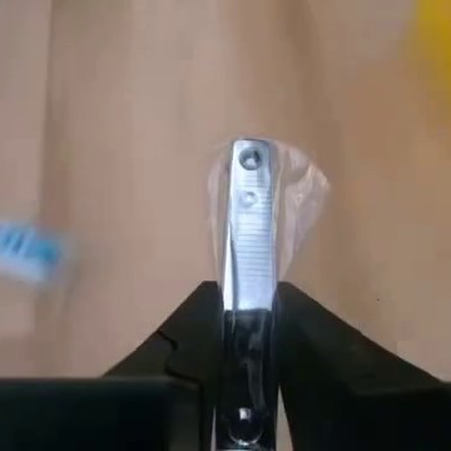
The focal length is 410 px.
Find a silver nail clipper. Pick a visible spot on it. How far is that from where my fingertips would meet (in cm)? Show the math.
Where the fingertips would meet: pixel (252, 296), depth ≈ 10.9 cm
Silver nail clipper: pixel (248, 382), depth ≈ 9.1 cm
Forward = object depth - fingertip depth = 9.1 - 10.9 = -1.8 cm
Right of the fingertips ≈ -0.3 cm
Down from the fingertips ≈ 1.6 cm
Total distance = √(forward² + right² + down²) = √((-1.8)² + (-0.3)² + 1.6²) = 2.4 cm
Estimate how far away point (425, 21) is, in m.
0.218
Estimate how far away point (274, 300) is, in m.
0.097
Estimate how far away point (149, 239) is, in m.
0.179
